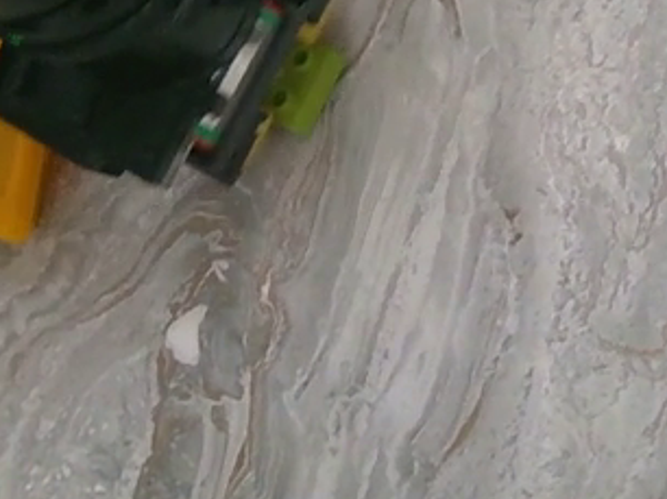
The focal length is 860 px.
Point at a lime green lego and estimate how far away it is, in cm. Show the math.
Pixel: (306, 81)
Endpoints: (283, 126), (326, 43)
Apparent span = sqrt((326 - 283)**2 + (126 - 43)**2) = 93 px
True span ~ 3.4 cm
Distance from the camera = focal length * true span / apparent span = 860 * 3.4 / 93 = 31.4 cm
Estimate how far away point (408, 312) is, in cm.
26.7
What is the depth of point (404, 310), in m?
0.27
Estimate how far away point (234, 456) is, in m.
0.28
